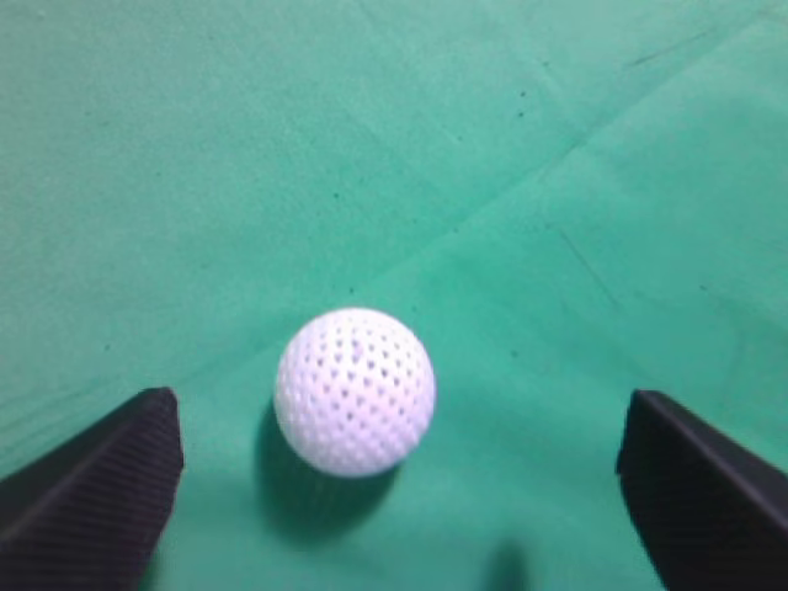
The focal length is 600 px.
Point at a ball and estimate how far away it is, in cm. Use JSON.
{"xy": [353, 399], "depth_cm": 13.4}
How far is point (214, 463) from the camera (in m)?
0.169
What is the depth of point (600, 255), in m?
0.183
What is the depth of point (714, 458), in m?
0.091
